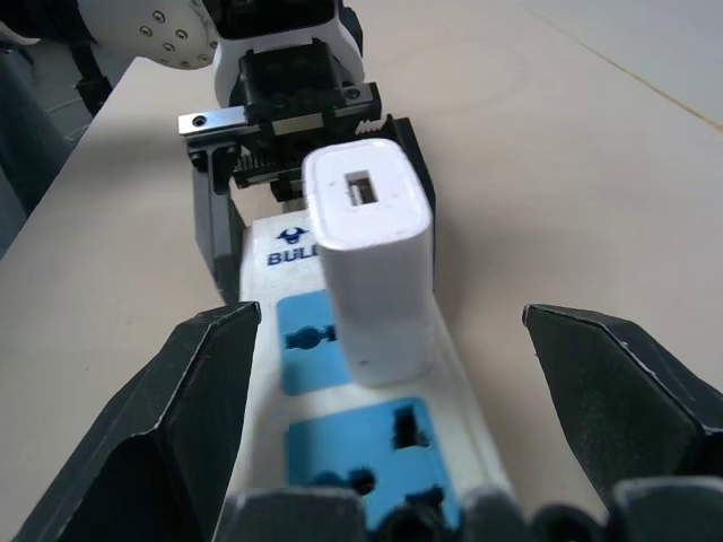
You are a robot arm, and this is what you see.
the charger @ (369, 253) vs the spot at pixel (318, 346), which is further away spot at pixel (318, 346)
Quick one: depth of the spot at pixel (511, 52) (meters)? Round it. 0.37
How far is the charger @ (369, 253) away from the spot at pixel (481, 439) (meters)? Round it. 0.05
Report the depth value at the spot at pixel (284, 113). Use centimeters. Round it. 16
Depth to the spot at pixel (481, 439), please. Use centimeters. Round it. 10
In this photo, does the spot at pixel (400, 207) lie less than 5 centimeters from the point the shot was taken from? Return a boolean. False
